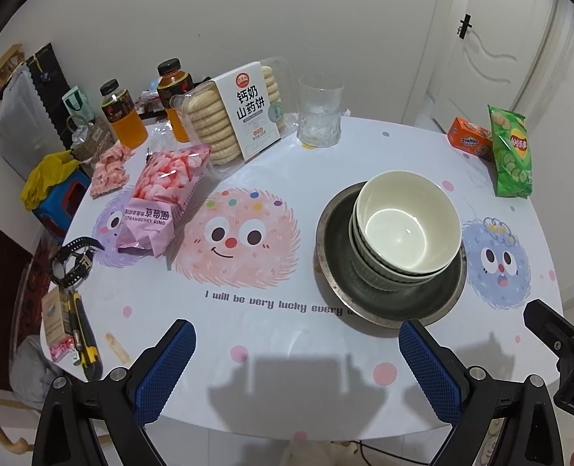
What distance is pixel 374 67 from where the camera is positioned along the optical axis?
2.699ft

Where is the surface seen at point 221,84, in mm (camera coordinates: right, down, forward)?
(-95, -212, 296)

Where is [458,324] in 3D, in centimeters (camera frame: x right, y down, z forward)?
(22.9, 11.9, 25.5)

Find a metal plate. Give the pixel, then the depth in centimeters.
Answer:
(331, 273), 24.5 centimeters

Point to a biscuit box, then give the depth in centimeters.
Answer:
(240, 119), 34.9 centimeters

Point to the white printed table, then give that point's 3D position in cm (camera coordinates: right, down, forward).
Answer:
(281, 352), at (-0.8, 13.5, 25.6)

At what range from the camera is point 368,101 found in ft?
3.226

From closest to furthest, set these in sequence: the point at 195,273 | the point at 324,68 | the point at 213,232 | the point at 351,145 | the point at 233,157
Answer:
the point at 195,273
the point at 213,232
the point at 233,157
the point at 351,145
the point at 324,68

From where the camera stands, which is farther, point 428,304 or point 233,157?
point 233,157

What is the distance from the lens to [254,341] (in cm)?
26.3

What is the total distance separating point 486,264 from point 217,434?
41.20 inches

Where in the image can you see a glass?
(319, 111)

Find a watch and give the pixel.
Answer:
(71, 261)

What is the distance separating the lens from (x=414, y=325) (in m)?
0.091

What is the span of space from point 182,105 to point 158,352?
32.6 cm

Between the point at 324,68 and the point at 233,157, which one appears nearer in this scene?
the point at 233,157

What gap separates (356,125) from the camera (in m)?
0.456

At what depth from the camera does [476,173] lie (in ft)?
1.291

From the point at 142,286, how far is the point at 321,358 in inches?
10.14

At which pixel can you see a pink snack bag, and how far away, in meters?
[159, 196], 0.284 meters

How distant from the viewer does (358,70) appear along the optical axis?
853mm

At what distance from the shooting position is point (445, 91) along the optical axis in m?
1.467

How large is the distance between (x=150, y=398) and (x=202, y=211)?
1.054ft
